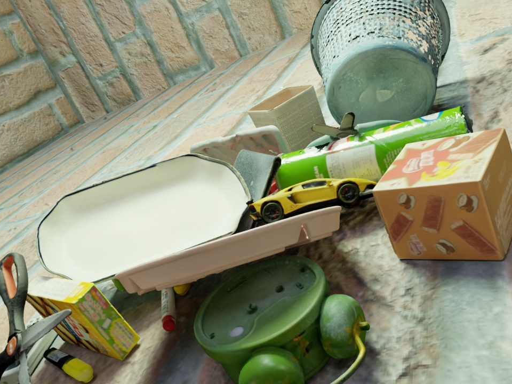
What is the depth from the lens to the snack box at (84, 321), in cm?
54.5
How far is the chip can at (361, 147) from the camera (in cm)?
59.9
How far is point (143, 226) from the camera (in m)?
0.602
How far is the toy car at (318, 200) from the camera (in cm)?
56.7
